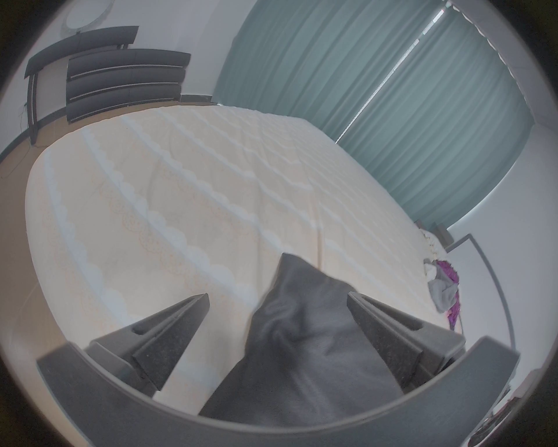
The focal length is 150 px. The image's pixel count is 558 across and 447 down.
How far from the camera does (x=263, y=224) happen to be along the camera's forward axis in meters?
0.184

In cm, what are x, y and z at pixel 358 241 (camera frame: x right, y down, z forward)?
(17.0, 3.8, 29.5)

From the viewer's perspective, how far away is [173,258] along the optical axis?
0.364ft

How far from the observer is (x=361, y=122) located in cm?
112.1

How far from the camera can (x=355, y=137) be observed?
1.220 meters

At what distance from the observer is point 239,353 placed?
0.094 metres

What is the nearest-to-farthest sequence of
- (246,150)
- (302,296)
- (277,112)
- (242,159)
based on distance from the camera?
(302,296) → (242,159) → (246,150) → (277,112)

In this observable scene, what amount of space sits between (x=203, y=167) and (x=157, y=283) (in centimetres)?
15.8

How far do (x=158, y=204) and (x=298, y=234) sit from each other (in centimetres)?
17.2

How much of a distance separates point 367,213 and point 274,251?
0.392 meters

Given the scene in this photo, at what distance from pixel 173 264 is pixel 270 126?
52.2 centimetres

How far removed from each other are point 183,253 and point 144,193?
0.082 m

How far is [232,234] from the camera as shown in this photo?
0.507ft

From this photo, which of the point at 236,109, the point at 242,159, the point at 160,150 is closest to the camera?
the point at 160,150

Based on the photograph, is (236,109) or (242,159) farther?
(236,109)

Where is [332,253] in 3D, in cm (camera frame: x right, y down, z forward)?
(8.4, 4.7, 22.7)

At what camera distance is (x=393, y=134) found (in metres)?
1.045

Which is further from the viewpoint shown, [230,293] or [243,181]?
[243,181]

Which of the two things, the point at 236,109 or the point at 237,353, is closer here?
the point at 237,353

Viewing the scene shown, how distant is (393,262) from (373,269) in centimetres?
14.3

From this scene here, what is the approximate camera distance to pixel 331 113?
1.187 meters

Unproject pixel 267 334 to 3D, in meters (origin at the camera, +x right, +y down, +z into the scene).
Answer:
(-0.009, 0.088, 0.104)

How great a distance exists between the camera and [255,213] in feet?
0.616
